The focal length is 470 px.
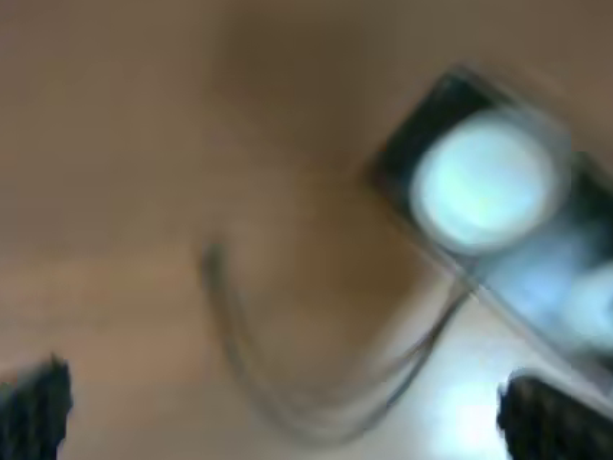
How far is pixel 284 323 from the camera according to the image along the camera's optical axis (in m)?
0.303

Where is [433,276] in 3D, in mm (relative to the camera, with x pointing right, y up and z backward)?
(89, -32, -332)

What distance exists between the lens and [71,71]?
0.874 feet

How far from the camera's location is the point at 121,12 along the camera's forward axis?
274mm

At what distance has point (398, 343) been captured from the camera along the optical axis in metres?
0.325

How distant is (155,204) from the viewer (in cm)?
28.0

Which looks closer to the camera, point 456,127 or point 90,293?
point 456,127

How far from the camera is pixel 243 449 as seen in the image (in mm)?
296

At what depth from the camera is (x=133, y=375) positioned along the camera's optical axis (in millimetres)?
277

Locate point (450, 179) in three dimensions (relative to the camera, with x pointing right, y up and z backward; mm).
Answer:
(65, 23, -214)

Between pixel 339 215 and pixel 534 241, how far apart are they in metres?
0.131

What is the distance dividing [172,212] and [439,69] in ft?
0.685

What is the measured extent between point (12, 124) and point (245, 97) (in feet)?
0.443

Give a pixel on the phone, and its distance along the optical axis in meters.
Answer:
(525, 241), 0.209 meters

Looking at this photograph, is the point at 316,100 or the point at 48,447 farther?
the point at 316,100

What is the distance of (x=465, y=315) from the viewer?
340mm

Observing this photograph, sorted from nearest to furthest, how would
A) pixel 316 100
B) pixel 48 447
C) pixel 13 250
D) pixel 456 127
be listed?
pixel 48 447
pixel 456 127
pixel 13 250
pixel 316 100

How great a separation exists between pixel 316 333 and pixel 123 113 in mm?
183
